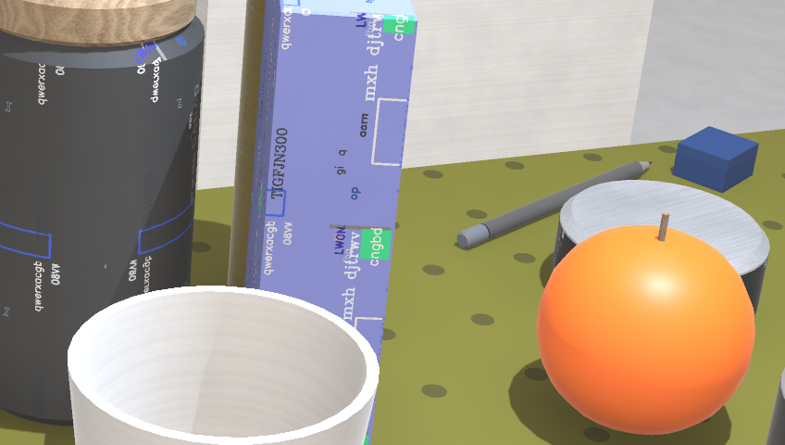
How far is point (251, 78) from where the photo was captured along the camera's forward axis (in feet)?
2.138

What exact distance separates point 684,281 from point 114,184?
0.635 ft

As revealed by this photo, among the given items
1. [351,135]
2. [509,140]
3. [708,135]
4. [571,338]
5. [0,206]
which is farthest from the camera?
[509,140]

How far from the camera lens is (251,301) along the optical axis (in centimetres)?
48.0

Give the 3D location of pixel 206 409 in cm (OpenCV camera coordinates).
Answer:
(-5.0, 5.1, 49.0)

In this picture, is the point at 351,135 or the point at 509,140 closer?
the point at 351,135

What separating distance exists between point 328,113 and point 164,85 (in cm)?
7.0

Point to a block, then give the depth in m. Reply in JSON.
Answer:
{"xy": [715, 158], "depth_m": 0.843}

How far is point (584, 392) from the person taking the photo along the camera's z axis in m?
0.620

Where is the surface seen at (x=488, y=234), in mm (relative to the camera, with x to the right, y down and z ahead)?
(41, 5, 770)

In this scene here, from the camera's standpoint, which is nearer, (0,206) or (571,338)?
(0,206)

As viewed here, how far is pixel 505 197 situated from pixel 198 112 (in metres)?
0.250

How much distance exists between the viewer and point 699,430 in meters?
0.651

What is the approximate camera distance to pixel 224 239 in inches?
29.56

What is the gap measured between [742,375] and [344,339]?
0.691 ft

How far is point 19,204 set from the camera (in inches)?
22.54

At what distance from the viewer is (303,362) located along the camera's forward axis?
479 mm

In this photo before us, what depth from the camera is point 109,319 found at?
462 mm
